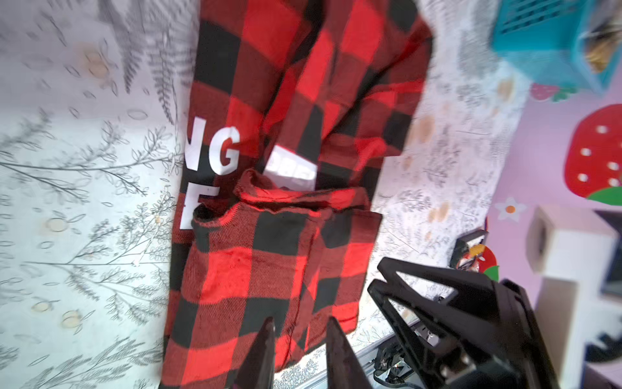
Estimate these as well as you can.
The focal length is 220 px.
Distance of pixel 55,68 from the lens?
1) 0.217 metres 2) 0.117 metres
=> 2
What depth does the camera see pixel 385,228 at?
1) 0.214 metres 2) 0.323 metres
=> 2
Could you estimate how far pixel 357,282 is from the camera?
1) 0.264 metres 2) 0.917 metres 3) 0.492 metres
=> 1
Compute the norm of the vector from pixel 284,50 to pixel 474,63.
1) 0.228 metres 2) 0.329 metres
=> 2
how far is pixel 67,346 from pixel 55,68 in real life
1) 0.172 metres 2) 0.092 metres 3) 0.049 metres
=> 1
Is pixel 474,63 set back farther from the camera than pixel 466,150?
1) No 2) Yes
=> 1
